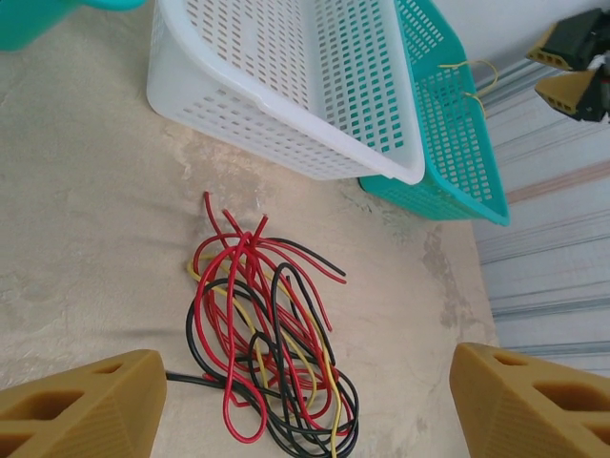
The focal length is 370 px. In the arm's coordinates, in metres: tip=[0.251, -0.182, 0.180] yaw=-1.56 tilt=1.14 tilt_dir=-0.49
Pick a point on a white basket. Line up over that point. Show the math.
White basket: pixel (297, 81)
Where the gripper would land: (78, 386)
Offset right in the image: about 0.136 m
Offset up in the image: about 0.323 m
Image right, in the arm's axes = (cos(yaw), sin(yaw)) = (cos(-1.56), sin(-1.56)) = (0.011, -1.000)
Image up, in the arm's axes = (-sin(yaw), cos(yaw)) = (1.000, 0.011)
Move = offset right * image right + offset up * image up = 0.136 * (0.011, -1.000) + 0.323 * (1.000, 0.011) = (0.324, -0.132) m
New position = tip + move = (0.251, -0.182) + (0.324, -0.132) = (0.575, -0.314) m
Distance to move = sqrt(0.324^2 + (-0.132)^2) = 0.350 m
Lined up before the move (within 0.02 m)? 0.350 >= 0.02, so no
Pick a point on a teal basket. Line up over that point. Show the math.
Teal basket: pixel (437, 199)
Where the gripper would land: (78, 386)
Offset right in the image: about 0.328 m
Offset up in the image: about 0.229 m
Image right, in the arm's axes = (cos(yaw), sin(yaw)) = (cos(-1.56), sin(-1.56)) = (0.011, -1.000)
Image up, in the arm's axes = (-sin(yaw), cos(yaw)) = (1.000, 0.011)
Move = offset right * image right + offset up * image up = 0.328 * (0.011, -1.000) + 0.229 * (1.000, 0.011) = (0.233, -0.325) m
New position = tip + move = (0.251, -0.182) + (0.233, -0.325) = (0.484, -0.507) m
Distance to move = sqrt(0.233^2 + (-0.325)^2) = 0.400 m
Lined up before the move (within 0.02 m)? 0.400 >= 0.02, so no
